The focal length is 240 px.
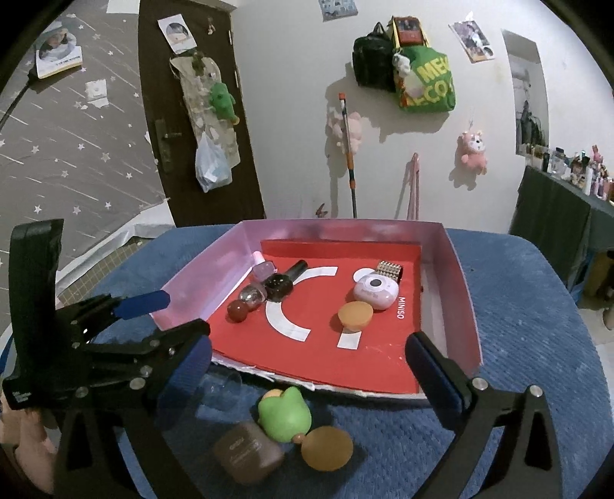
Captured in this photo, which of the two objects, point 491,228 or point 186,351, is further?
point 491,228

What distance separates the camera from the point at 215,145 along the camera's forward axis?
100.6 cm

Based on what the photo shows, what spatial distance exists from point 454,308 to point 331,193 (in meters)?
1.411

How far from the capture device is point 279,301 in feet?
0.993

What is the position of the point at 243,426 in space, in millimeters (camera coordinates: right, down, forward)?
(-52, 130, 154)

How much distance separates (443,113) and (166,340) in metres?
1.507

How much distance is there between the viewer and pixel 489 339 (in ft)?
0.629

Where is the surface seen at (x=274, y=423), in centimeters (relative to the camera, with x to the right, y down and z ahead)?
(-2.5, 11.6, 14.4)

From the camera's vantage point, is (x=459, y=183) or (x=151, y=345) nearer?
(x=151, y=345)

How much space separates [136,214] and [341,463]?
95.3cm

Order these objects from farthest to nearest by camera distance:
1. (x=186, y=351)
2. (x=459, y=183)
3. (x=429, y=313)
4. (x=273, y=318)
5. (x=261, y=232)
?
1. (x=459, y=183)
2. (x=261, y=232)
3. (x=273, y=318)
4. (x=429, y=313)
5. (x=186, y=351)

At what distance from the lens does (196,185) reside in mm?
1045

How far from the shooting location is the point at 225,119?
43.52 inches

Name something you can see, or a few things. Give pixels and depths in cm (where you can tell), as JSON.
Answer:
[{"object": "rhinestone block", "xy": [390, 271], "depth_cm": 28.0}, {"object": "pink round case", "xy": [374, 292], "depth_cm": 25.5}, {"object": "blue cloth", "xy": [537, 346]}, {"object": "orange disc", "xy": [355, 315], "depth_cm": 24.1}, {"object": "green frog toy", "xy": [284, 418], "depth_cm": 14.5}, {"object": "brown case", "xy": [250, 457], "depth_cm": 13.1}]

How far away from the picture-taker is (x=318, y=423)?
0.538ft

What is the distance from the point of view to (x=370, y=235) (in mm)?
327

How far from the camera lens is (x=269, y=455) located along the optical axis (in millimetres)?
133

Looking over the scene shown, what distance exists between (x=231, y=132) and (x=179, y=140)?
15.61 inches
